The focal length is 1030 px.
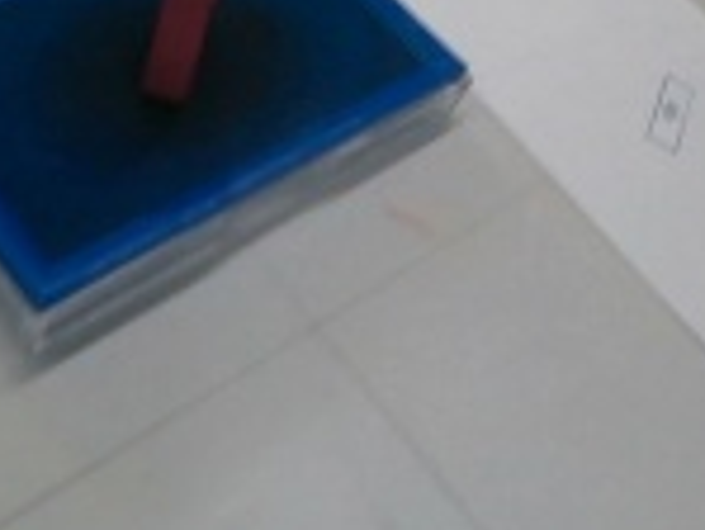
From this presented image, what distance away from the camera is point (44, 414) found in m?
0.20

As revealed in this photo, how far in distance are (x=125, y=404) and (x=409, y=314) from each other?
0.232ft

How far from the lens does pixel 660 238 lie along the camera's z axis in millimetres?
282

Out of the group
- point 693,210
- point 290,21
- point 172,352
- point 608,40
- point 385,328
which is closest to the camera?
point 172,352

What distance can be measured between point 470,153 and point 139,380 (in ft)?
0.37

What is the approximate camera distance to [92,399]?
204mm

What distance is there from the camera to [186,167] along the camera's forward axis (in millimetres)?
226

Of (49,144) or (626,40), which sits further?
(626,40)

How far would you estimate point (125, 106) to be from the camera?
229mm

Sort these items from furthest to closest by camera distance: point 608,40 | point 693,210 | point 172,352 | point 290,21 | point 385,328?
point 608,40 > point 693,210 > point 290,21 > point 385,328 > point 172,352

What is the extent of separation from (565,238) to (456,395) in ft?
0.20

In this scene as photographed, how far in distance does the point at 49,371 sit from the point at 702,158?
0.20 metres

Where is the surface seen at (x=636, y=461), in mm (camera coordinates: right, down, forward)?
(64, 45, 241)

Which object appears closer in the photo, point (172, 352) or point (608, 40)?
point (172, 352)

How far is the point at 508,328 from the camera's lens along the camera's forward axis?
24.9 cm

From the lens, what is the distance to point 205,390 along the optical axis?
0.21m

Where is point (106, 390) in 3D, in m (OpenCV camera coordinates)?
(-0.050, 0.026, 0.207)

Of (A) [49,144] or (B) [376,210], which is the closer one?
(A) [49,144]

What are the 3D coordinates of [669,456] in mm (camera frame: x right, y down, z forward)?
(73, 44, 245)

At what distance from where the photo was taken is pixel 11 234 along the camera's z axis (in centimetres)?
20.2

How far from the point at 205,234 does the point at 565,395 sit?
0.09m

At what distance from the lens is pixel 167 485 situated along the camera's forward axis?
201 millimetres
